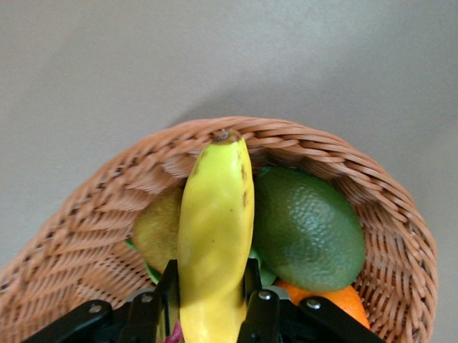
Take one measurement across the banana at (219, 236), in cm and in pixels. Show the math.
Actual size ≈ 3.6 cm
Edges: (178, 233), (251, 239)
Size in the image = sqrt((251 - 178)^2 + (239 - 233)^2) = 73 px
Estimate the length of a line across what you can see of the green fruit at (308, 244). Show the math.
Actual size ≈ 6.7 cm
Edges: (308, 289), (310, 175)
Size in the image = sqrt((310 - 308)^2 + (289 - 175)^2) = 114 px
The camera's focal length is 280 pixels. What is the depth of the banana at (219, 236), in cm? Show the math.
Distance from the camera = focal length * actual size / size in the image = 280 * 3.6 / 73 = 13.8 cm
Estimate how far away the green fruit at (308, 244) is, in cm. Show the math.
Distance from the camera = focal length * actual size / size in the image = 280 * 6.7 / 114 = 16.5 cm
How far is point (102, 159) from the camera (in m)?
0.216
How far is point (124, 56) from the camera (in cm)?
20.0
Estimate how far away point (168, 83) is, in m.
0.204
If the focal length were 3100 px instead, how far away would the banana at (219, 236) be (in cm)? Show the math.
Distance from the camera = focal length * actual size / size in the image = 3100 * 3.6 / 73 = 152.9 cm
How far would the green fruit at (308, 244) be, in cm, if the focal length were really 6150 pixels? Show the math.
Distance from the camera = focal length * actual size / size in the image = 6150 * 6.7 / 114 = 361.4 cm
